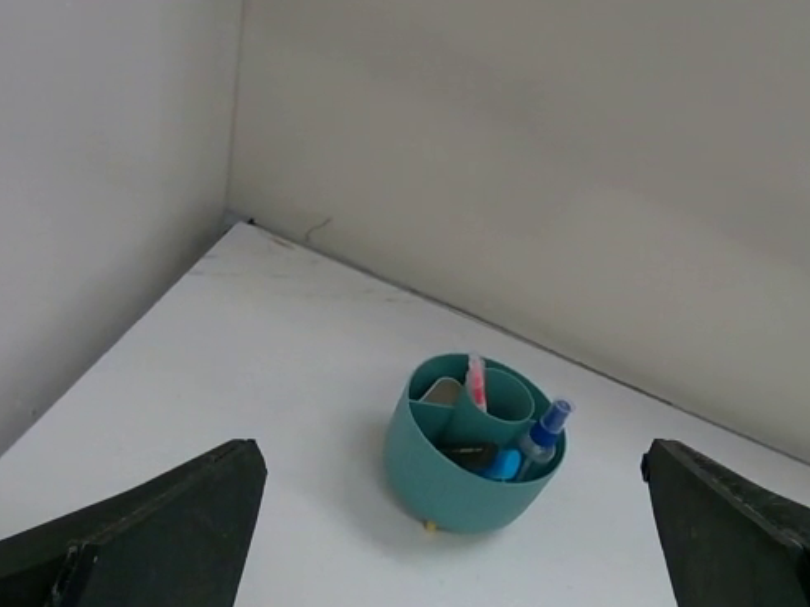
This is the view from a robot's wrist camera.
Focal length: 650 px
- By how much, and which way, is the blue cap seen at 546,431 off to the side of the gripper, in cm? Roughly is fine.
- Right by 6 centimetres.
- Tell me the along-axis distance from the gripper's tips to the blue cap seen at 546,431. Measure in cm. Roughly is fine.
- ~21 centimetres.
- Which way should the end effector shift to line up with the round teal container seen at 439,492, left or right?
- Left.
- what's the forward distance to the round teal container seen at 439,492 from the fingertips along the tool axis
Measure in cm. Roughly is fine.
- ~18 centimetres.
